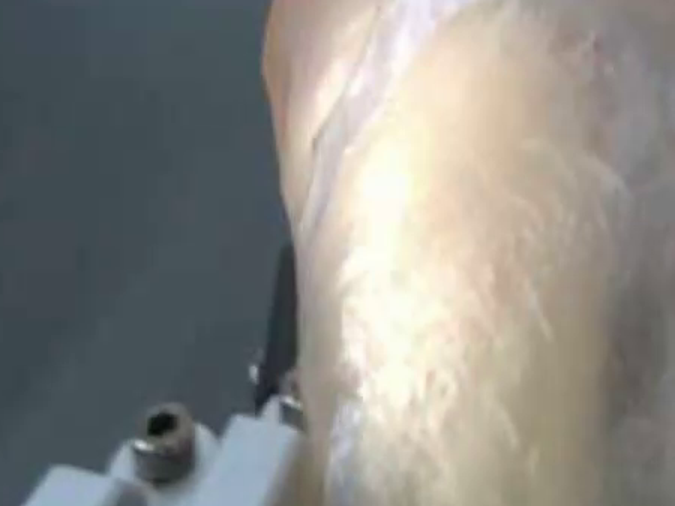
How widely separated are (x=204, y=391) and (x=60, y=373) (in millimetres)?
38

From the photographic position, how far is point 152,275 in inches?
8.11

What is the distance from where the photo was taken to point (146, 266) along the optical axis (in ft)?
0.682

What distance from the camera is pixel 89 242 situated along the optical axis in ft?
0.699

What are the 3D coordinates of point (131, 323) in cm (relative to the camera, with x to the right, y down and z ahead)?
(-5.5, 1.4, 19.8)

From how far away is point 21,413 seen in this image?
185mm

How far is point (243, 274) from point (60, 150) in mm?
72

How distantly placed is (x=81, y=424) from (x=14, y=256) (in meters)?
0.050

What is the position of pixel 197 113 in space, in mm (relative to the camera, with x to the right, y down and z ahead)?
(-45, -34, 240)

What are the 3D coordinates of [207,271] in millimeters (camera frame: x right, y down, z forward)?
(-36, 4, 207)

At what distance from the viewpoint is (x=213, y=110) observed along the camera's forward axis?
0.241 m

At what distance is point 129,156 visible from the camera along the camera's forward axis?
23.0cm

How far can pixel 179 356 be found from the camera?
0.631 feet

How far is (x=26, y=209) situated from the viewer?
21.9cm

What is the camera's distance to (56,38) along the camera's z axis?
0.260 metres

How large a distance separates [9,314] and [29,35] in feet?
0.313
